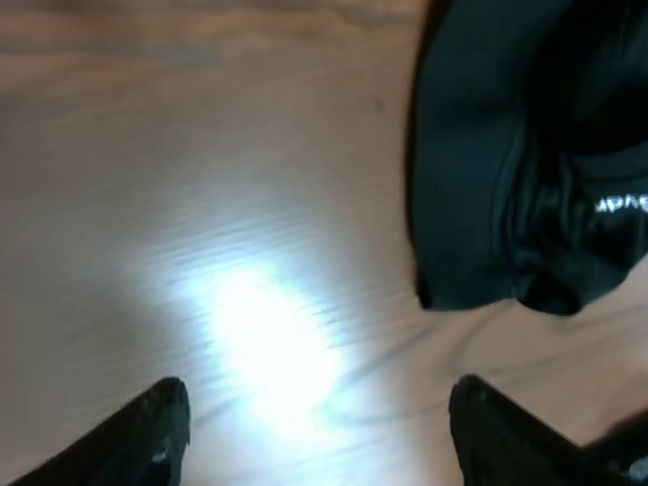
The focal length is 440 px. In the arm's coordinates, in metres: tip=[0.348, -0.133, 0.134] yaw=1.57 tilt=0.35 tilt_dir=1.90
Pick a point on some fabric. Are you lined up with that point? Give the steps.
Fabric: at (582, 108)
Spot straight below the gripper: (227, 219)
Gap right in the image ≈ 0.170 m
Gap up in the image ≈ 0.055 m
Image right, in the arm's axes = (cos(yaw), sin(yaw)) = (cos(1.57), sin(1.57)) = (0.001, 1.000)
Image up, in the arm's axes = (-sin(yaw), cos(yaw)) = (-1.000, 0.001)
Move = gap right × image right + gap up × image up = 0.170 × (0.001, 1.000) + 0.055 × (-1.000, 0.001) = (-0.055, 0.170) m
Goal = tip + move = (0.348, -0.133) + (-0.055, 0.170) = (0.293, 0.037) m
Length of the move = √((-0.055)² + 0.170²) = 0.179 m
Lined up (within 0.02 m)? 0.179 ≥ 0.02, so no
